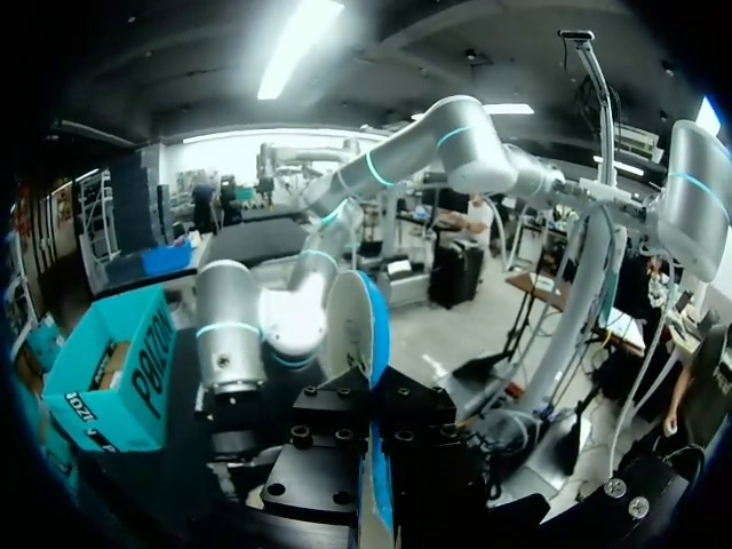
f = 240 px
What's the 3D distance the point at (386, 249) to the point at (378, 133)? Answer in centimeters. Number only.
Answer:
320
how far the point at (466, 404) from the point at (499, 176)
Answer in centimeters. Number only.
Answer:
88
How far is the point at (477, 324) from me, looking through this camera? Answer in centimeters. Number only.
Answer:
198
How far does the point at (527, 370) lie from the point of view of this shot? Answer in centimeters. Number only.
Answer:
124
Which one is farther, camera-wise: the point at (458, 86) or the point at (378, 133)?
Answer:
point at (378, 133)
